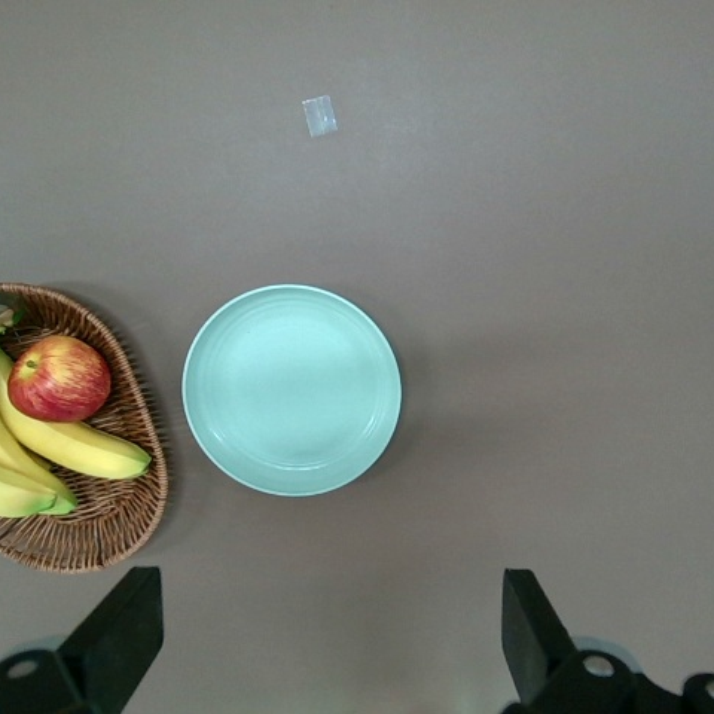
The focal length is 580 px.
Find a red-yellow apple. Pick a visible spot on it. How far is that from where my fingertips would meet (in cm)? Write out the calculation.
Where the fingertips would meet: pixel (334, 581), depth ≈ 16.4 cm
Red-yellow apple: pixel (60, 380), depth ≈ 46.5 cm
Ahead = object depth - fingertip depth = 46.5 - 16.4 = 30.1 cm
Right of the fingertips ≈ -24.2 cm
Down from the fingertips ≈ -4.9 cm
Straight-line distance = √(ahead² + right² + down²) = √(30.1² + (-24.2)² + (-4.9)²) = 38.9 cm
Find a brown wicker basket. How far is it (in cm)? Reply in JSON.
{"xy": [116, 516], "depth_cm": 56.1}
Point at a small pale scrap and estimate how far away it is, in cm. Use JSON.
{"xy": [322, 119], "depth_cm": 49.6}
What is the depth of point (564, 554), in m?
0.582
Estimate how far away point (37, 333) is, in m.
0.524
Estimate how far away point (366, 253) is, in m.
0.520
